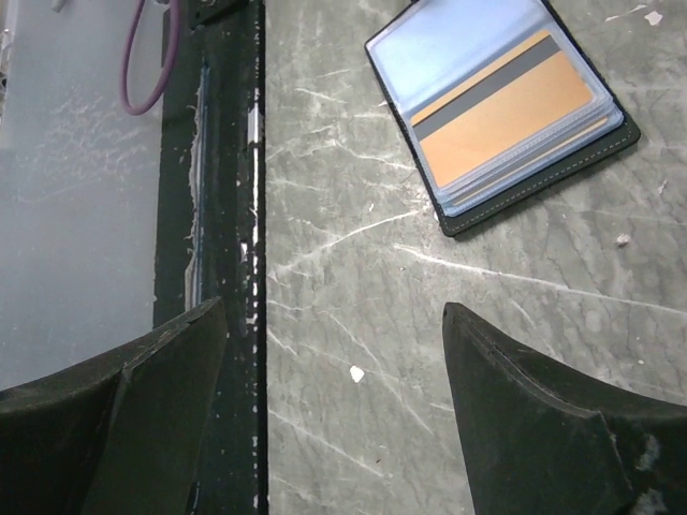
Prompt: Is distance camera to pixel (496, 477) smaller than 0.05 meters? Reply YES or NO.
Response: NO.

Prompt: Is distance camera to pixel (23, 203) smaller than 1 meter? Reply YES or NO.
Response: YES.

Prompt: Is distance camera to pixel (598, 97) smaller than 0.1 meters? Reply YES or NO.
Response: NO.

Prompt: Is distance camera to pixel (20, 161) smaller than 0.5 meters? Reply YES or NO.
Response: NO.

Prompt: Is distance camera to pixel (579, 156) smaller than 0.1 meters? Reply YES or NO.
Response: NO.

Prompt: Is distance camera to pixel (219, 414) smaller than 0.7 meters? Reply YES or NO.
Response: YES.

